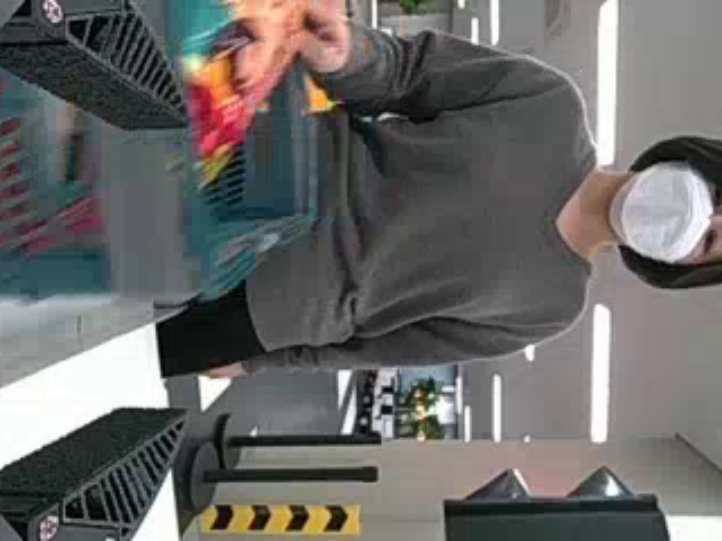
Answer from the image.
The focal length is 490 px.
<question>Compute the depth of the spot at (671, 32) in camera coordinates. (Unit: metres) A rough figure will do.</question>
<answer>2.9 m from the camera.</answer>
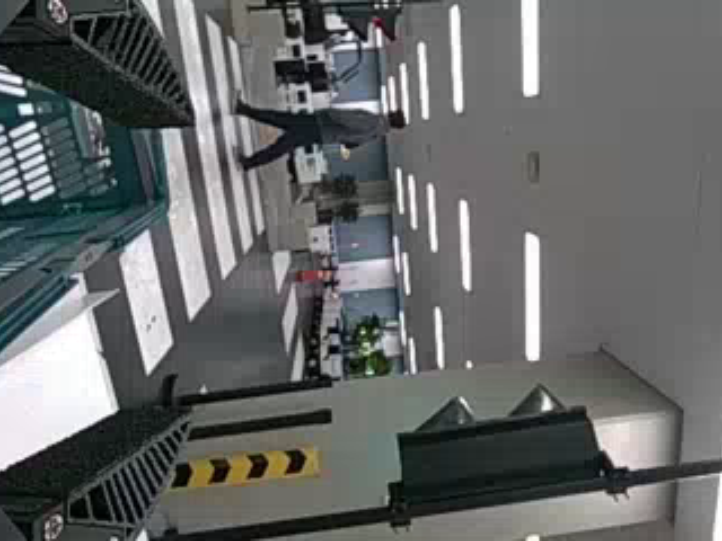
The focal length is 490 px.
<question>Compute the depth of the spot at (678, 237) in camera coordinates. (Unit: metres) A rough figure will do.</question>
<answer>2.4 m from the camera.</answer>
